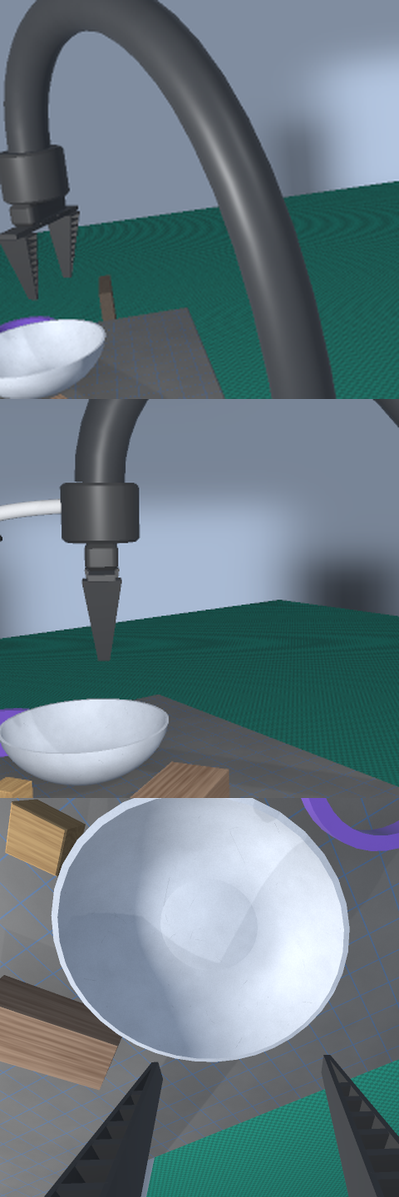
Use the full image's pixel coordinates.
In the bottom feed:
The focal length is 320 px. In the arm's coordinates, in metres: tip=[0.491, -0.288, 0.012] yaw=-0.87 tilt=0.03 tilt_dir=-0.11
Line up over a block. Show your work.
Block: at (42, 835)
Going straight down, the gripper lands at: (238, 955)
Gap right in the picture ≈ -0.094 m
Gap up in the picture ≈ 0.085 m
Picture right, in the arm's axes = (cos(yaw), sin(yaw)) = (cos(-0.87), sin(-0.87)) = (0.645, -0.764)
Picture up, in the arm's axes = (-sin(yaw), cos(yaw)) = (0.764, 0.645)
Move = gap right · picture right + gap up · picture up = -0.094 · (0.645, -0.764) + 0.085 · (0.764, 0.645) = (0.004, 0.127) m
New position = tip + move = (0.491, -0.288) + (0.004, 0.127) = (0.495, -0.161) m
Distance to move = √(0.004² + 0.127²) = 0.127 m
Lined up before the move (within 0.02 m)? 0.127 ≥ 0.02, so no
